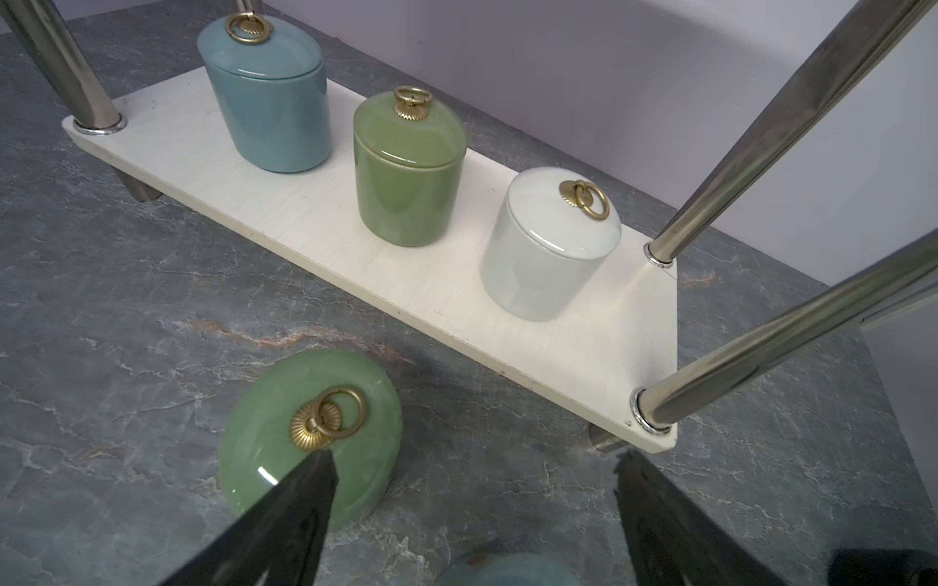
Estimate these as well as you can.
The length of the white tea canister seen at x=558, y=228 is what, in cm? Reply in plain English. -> End to end, the white tea canister seen at x=558, y=228 spans about 9.8 centimeters.
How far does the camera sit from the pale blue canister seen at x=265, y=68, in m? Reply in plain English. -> The estimated depth of the pale blue canister seen at x=265, y=68 from the camera is 0.211 meters.
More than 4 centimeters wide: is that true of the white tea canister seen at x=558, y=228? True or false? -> true
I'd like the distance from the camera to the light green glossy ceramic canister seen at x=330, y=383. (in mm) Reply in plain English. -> Relative to the camera, the light green glossy ceramic canister seen at x=330, y=383 sits at a depth of 164 millimeters.
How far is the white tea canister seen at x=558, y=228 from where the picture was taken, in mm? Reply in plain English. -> In camera coordinates, the white tea canister seen at x=558, y=228 has a depth of 188 millimeters.
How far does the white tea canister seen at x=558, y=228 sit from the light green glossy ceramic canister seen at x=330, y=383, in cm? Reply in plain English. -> The vector from the light green glossy ceramic canister seen at x=330, y=383 to the white tea canister seen at x=558, y=228 has a length of 14.4 centimeters.
